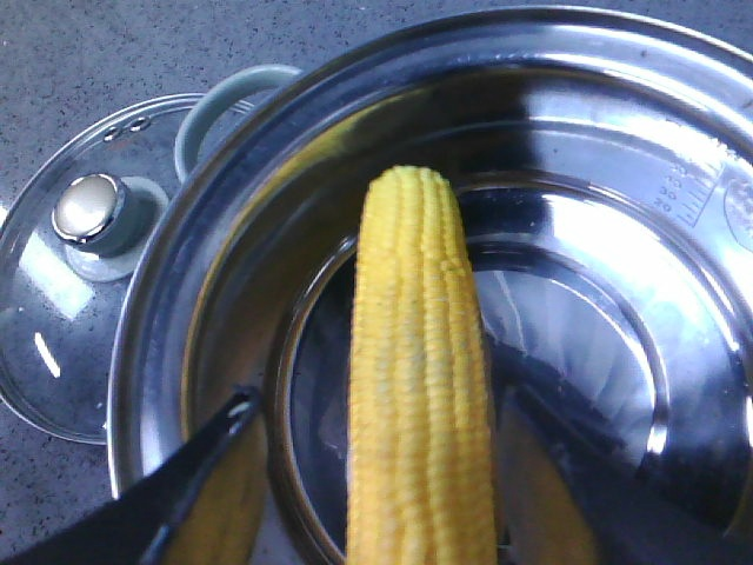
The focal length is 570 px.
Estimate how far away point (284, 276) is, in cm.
23.3
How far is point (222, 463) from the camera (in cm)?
8.6
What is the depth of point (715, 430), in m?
0.209
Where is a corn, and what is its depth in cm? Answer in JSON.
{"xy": [421, 491], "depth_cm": 11.8}
